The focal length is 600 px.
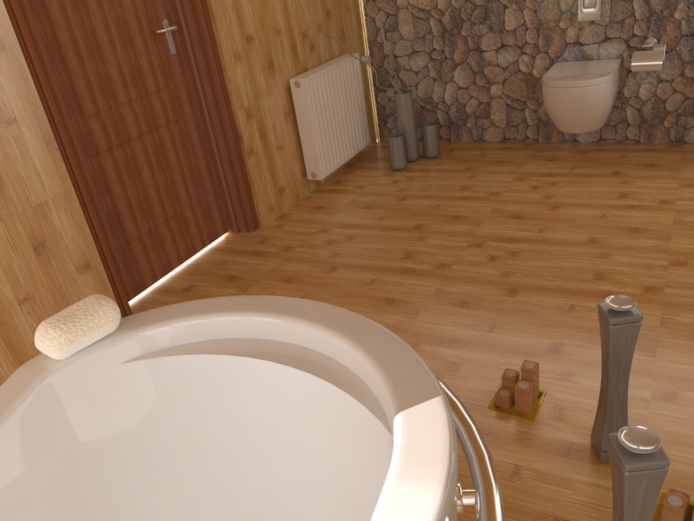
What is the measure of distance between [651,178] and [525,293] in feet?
4.37

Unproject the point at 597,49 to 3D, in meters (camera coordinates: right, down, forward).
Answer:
(1.46, -1.23, 3.50)

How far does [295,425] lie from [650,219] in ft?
7.23

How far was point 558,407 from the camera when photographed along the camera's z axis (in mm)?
1803

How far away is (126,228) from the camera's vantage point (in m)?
2.72

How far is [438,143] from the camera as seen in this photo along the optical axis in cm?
394

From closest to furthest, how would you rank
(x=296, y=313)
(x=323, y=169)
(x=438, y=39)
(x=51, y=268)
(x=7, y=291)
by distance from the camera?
1. (x=296, y=313)
2. (x=7, y=291)
3. (x=51, y=268)
4. (x=323, y=169)
5. (x=438, y=39)

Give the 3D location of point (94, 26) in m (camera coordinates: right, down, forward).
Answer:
(-1.04, -0.96, 2.47)

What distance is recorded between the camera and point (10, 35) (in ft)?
6.61

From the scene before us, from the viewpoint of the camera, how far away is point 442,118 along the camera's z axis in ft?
13.6

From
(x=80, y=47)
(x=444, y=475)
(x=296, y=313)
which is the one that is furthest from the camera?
(x=80, y=47)

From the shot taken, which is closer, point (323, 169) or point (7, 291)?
point (7, 291)

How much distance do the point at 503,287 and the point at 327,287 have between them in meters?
0.75

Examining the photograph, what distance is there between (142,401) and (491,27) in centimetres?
329

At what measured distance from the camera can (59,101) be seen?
7.75ft

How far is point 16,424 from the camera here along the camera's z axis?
107 centimetres

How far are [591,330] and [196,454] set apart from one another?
1.44 meters

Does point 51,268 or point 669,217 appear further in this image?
point 669,217

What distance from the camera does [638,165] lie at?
336 centimetres

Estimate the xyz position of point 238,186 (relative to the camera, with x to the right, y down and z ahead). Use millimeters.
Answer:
(-575, -395, 3196)

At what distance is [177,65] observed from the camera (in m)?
2.88

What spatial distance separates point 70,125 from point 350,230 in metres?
1.40
